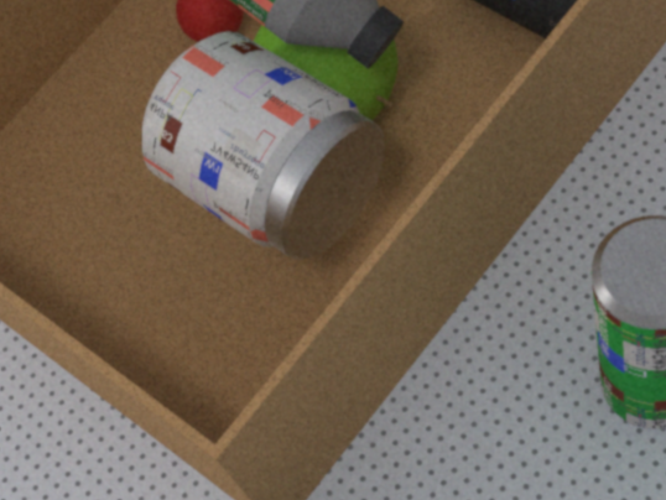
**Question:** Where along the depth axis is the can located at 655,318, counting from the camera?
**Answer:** Estimated at 595 mm.

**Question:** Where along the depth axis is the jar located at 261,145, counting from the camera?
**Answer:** Estimated at 678 mm.

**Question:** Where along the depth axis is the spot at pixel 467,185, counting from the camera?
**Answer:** Estimated at 684 mm.

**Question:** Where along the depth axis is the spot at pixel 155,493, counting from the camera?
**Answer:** Estimated at 747 mm.

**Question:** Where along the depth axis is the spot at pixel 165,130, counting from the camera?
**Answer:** Estimated at 703 mm.

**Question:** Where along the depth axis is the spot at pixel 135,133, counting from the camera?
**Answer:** Estimated at 846 mm.

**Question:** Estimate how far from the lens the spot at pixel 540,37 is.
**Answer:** I'd estimate 821 mm.

